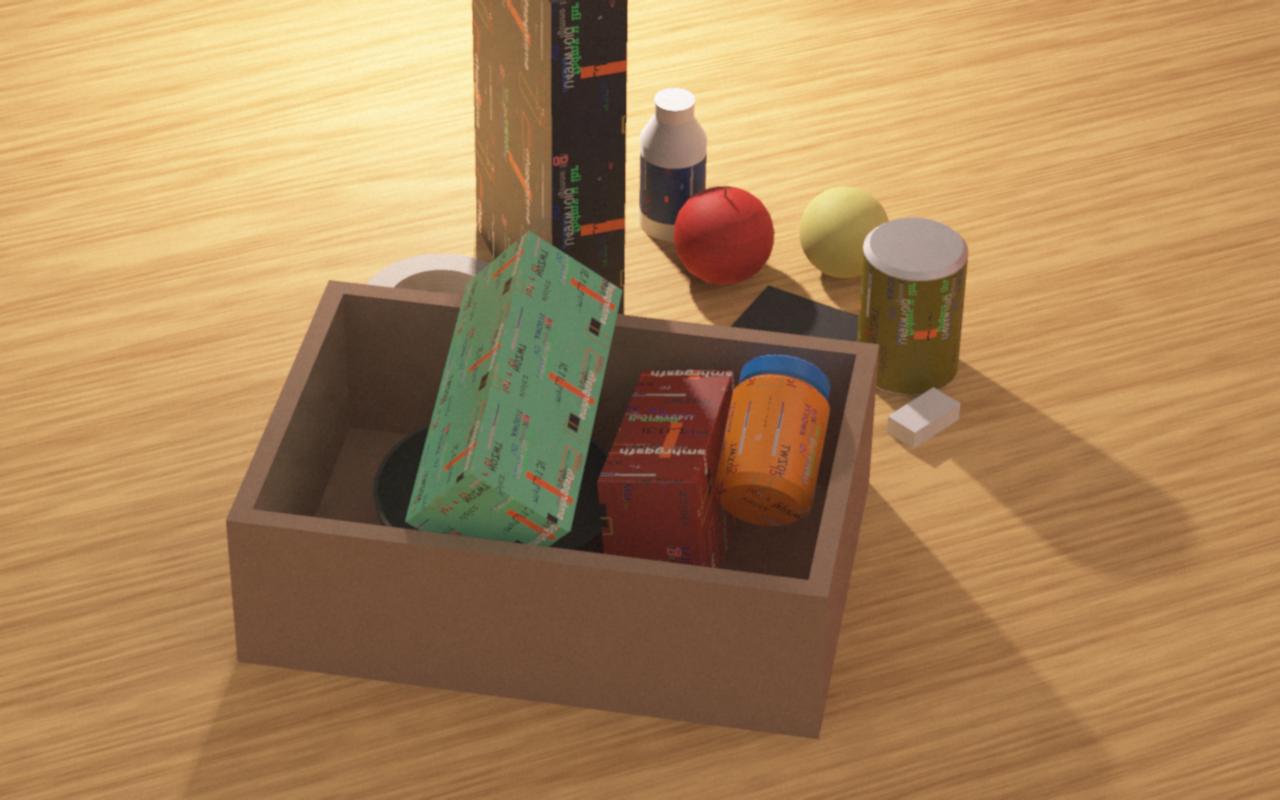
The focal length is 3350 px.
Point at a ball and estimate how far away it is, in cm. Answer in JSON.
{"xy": [839, 230], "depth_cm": 246.5}
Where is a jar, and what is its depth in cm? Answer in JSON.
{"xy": [773, 441], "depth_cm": 215.1}
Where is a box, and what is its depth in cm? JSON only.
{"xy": [669, 471], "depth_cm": 211.9}
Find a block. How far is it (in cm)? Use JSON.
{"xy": [923, 418], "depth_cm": 235.5}
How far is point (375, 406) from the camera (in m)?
2.342
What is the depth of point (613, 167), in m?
2.315
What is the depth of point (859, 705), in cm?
214.6
